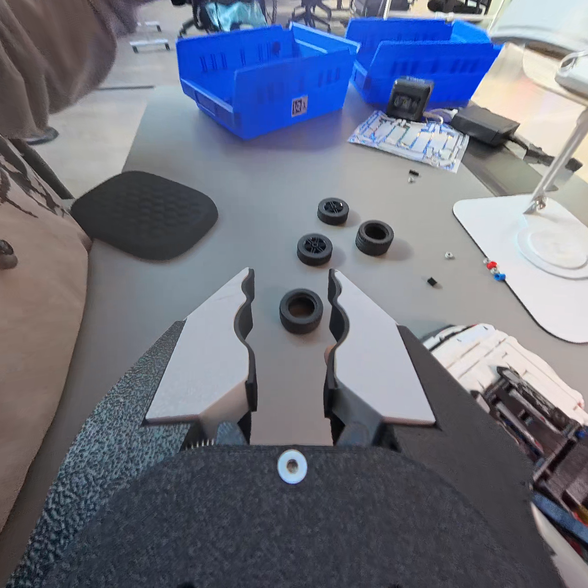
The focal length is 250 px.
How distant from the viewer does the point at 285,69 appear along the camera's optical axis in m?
0.411

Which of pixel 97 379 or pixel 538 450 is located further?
pixel 97 379

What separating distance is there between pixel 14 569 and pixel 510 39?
0.616 m

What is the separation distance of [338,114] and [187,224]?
0.445 meters

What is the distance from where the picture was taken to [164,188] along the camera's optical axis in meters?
0.347

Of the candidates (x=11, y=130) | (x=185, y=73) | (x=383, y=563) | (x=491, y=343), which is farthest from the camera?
(x=185, y=73)

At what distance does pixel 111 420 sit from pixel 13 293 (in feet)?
0.681

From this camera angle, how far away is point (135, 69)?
104.30 inches

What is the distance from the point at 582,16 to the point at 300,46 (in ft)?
1.749

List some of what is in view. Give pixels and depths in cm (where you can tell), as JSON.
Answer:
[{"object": "sticker sheet", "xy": [410, 140], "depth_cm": 47.6}, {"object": "table", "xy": [270, 178], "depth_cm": 40.0}, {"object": "car", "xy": [496, 375], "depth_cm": 18.1}, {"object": "bare black tyre", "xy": [301, 311]}]

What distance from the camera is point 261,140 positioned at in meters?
0.468

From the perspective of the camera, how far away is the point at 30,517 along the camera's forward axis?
0.550 ft

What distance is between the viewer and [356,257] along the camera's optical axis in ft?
1.008

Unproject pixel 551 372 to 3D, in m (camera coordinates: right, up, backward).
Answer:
(0.192, -0.059, -0.184)

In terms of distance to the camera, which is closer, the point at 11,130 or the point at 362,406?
the point at 362,406

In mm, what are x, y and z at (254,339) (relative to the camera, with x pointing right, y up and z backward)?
(-39, -45, -244)

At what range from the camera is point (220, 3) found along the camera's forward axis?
6.278 ft

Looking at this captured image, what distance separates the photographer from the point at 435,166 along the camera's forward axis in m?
0.426
